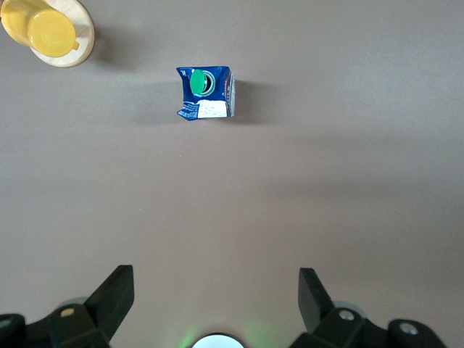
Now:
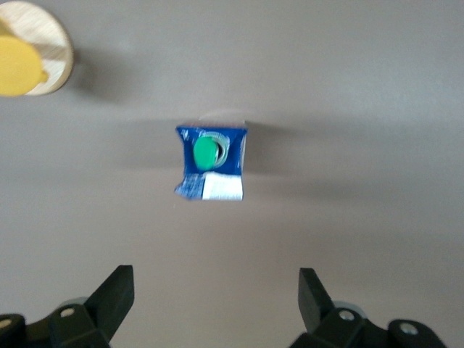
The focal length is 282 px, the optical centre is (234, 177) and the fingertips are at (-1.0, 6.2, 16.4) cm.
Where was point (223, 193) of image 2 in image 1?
[212, 113]
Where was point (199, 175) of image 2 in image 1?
[194, 102]
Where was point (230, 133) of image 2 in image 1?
[217, 70]
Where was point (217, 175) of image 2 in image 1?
[208, 101]
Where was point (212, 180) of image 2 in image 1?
[204, 106]
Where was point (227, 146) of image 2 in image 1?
[214, 79]
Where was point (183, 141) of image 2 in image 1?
[182, 76]
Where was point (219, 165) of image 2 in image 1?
[208, 94]
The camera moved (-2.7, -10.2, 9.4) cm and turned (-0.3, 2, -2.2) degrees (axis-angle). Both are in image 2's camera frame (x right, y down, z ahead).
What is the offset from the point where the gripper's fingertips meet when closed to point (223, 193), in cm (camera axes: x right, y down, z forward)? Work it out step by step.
In image 1: (212, 113)
Lens distortion: small
Without the rotation = (212, 113) rotated by (0.3, -2, 2.2) degrees = (205, 110)
Parallax in y = 110 - 193 = -83 px
Pixels from centre = 110 - 177 = -67 px
Depth = (focal length · move down - pixels from centre · move ahead) / parallax = (282 · (-10.2) - (-67) · 9.4) / (-83) = (-2876.4 - (-629.8)) / (-83) = -2246.6 / (-83) = 27.1 cm
Right of the camera = (x - centre x) · depth / focal length = (223 - 234) · 27.1 / 282 = -1.1 cm
Down from the camera = (y - centre y) · depth / focal length = (193 - 177) · 27.1 / 282 = 1.5 cm
Offset = (right, down, depth) - fingertips = (-1.1, 1.5, 27.1) - (-1.0, 6.2, 16.4) = (-0.1, -4.7, 10.7) cm
Between the fingers? no
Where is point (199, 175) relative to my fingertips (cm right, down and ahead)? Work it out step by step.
In image 1: (194, 102)
Lens distortion: small
Without the rotation = (194, 102) rotated by (0.3, -2, 2.2) degrees = (187, 98)
Parallax in y = 98 - 175 = -77 px
Pixels from centre = 98 - 177 = -79 px
Depth = (focal length · move down - pixels from centre · move ahead) / parallax = (282 · (-10.2) - (-79) · 9.4) / (-77) = (-2876.4 - (-742.6)) / (-77) = -2133.8 / (-77) = 27.7 cm
Right of the camera = (x - centre x) · depth / focal length = (199 - 234) · 27.7 / 282 = -3.4 cm
Down from the camera = (y - centre y) · depth / focal length = (175 - 177) · 27.7 / 282 = -0.2 cm
Offset = (right, down, depth) - fingertips = (-3.4, -0.2, 27.7) - (-1.0, 6.2, 16.4) = (-2.4, -6.4, 11.3) cm
Between the fingers? no
